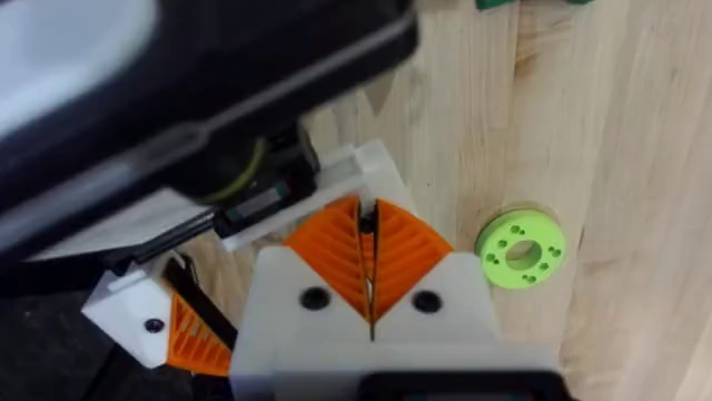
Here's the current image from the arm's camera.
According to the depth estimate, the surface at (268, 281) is 5.7 in from the camera.
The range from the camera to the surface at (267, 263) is 6.0 in.
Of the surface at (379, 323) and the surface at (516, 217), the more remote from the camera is the surface at (516, 217).
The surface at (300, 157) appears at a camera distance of 6.6 in.
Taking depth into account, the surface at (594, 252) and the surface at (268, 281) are 16.3 in apart.
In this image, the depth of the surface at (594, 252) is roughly 17.4 in.
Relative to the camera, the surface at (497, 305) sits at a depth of 18.3 in.
